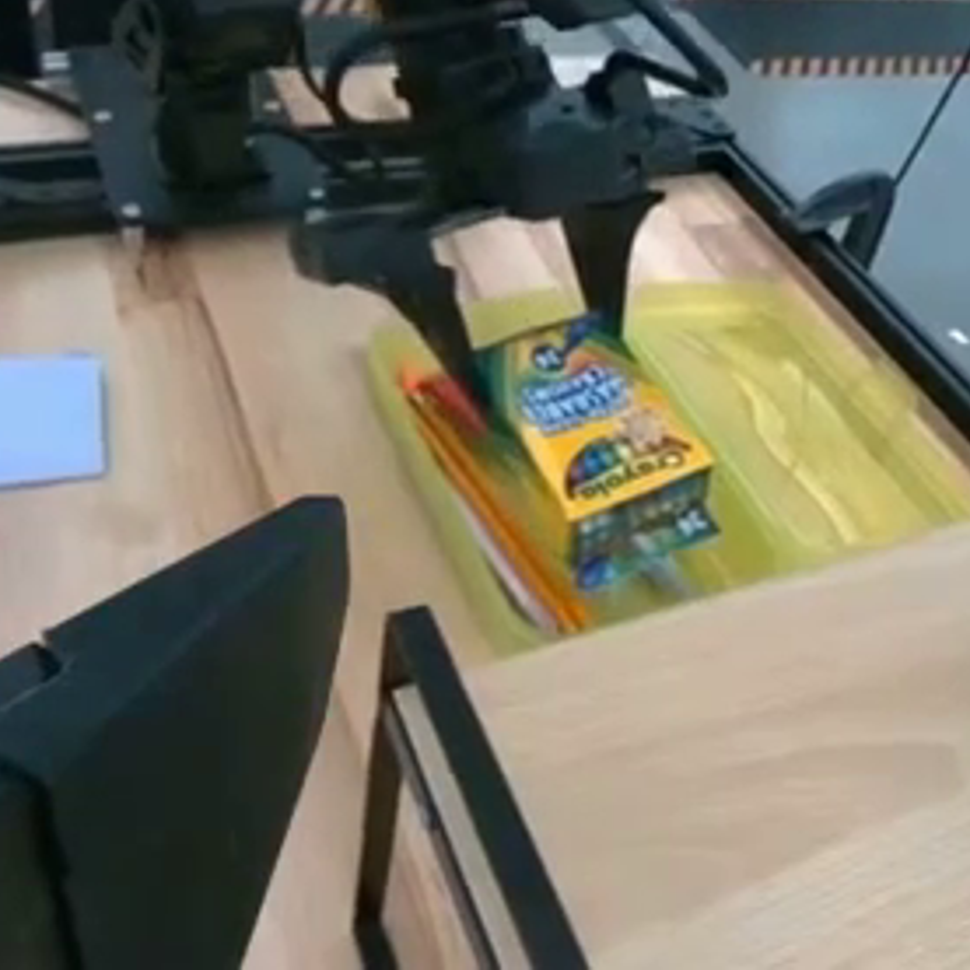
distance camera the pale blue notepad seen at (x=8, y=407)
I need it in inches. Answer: ~21.5 inches
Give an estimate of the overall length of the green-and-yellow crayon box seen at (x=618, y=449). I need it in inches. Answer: ~4.6 inches
